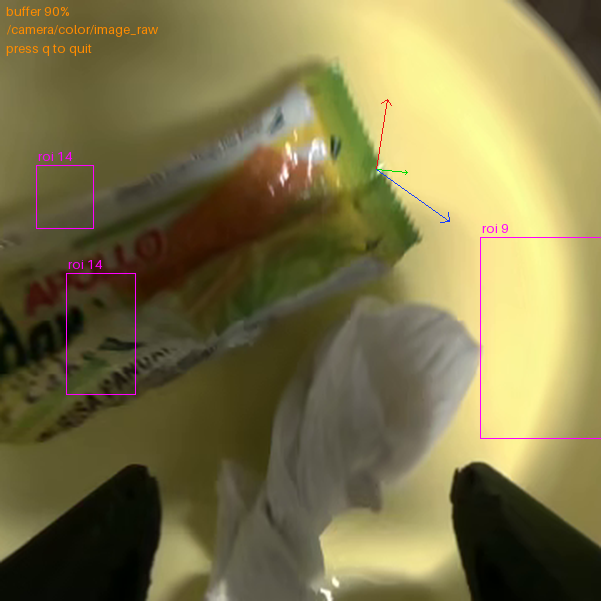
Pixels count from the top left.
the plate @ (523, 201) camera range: 0.135 m
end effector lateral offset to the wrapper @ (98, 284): Left 0.043 m
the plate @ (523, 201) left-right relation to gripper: Right
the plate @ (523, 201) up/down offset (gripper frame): Up 0.035 m
